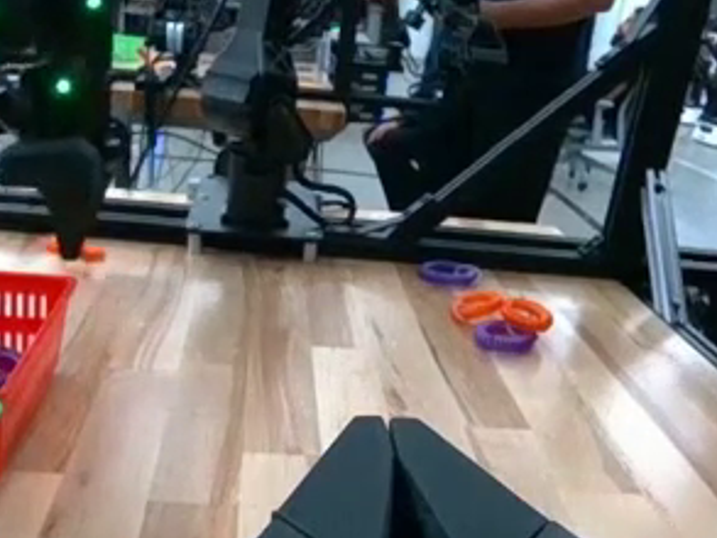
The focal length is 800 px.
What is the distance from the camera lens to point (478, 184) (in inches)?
32.08

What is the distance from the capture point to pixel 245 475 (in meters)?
0.404

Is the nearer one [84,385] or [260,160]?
[84,385]

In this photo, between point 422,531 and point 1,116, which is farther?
point 1,116

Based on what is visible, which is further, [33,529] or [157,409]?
[157,409]

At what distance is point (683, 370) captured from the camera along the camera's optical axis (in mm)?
610

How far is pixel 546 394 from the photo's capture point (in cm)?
53.9

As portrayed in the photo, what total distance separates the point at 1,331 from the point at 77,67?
182 mm

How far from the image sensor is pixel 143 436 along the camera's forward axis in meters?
0.427

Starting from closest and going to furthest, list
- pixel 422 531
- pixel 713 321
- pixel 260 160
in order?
pixel 422 531, pixel 260 160, pixel 713 321

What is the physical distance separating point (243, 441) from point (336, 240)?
0.353m

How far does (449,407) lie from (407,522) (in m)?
0.428

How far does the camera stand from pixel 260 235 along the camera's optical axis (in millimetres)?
737

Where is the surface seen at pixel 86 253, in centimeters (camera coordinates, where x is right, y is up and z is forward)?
(-24.1, 1.3, 69.3)

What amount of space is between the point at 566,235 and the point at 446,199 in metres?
0.146

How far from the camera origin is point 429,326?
0.632 meters

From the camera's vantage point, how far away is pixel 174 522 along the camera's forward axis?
361 millimetres

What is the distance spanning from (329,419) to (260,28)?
369 millimetres

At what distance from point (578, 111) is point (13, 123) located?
508 mm

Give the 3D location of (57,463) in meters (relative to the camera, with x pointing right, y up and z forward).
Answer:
(-0.154, -0.099, 0.392)

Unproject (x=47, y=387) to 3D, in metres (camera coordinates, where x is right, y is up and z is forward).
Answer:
(-0.185, -0.071, 0.460)

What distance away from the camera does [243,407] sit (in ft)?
1.546

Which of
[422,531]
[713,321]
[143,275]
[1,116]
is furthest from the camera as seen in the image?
[713,321]
